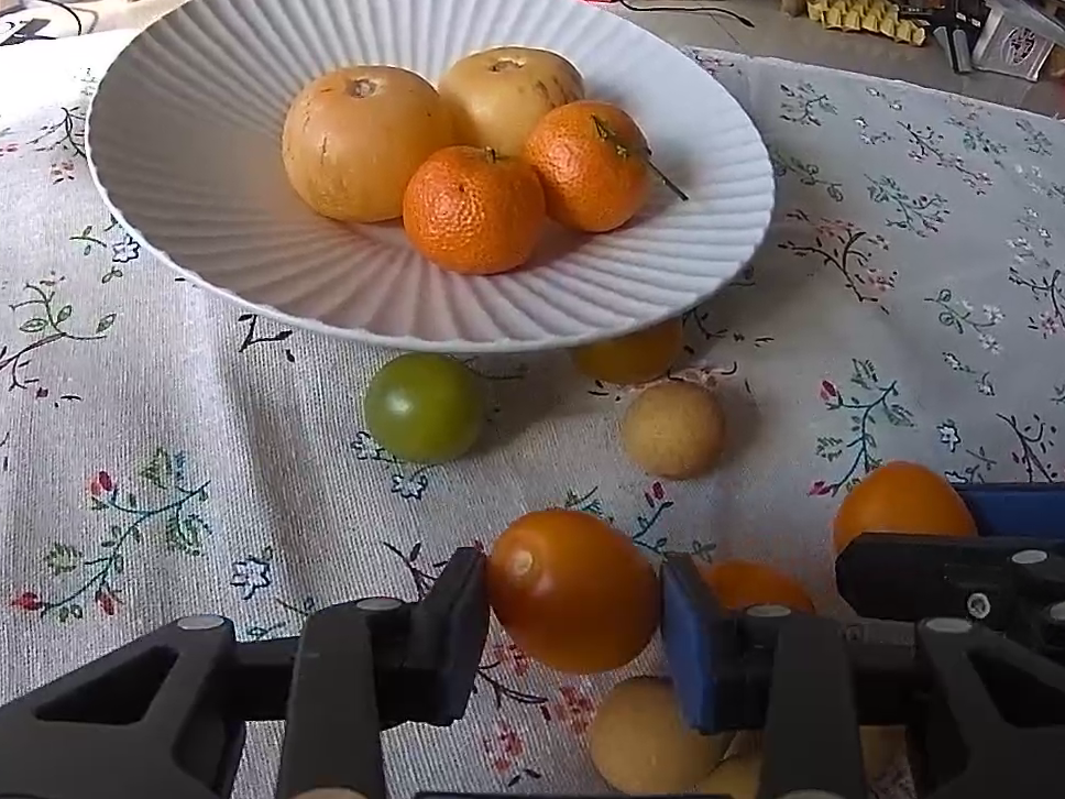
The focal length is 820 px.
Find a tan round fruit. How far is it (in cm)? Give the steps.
Pixel: (671, 429)
Edges: (619, 429), (726, 429)
Apparent size = 726 − 619 = 107 px
Real size ≈ 2.6 cm
Depth = focal length × real size / apparent size = 820 × 2.6 / 107 = 19.9 cm
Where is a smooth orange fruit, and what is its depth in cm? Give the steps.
Pixel: (573, 590)
Edges: (506, 531), (639, 653)
Apparent size = √((639 − 506)² + (653 − 531)²) = 180 px
Real size ≈ 3.1 cm
Depth = focal length × real size / apparent size = 820 × 3.1 / 180 = 14.1 cm
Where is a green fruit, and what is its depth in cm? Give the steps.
Pixel: (424, 407)
Edges: (363, 408), (485, 408)
Apparent size = 485 − 363 = 122 px
Real size ≈ 2.7 cm
Depth = focal length × real size / apparent size = 820 × 2.7 / 122 = 18.1 cm
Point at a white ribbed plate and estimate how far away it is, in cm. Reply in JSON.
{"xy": [180, 204], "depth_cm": 18.5}
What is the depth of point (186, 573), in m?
0.154
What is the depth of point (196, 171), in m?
0.203
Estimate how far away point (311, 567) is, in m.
0.163
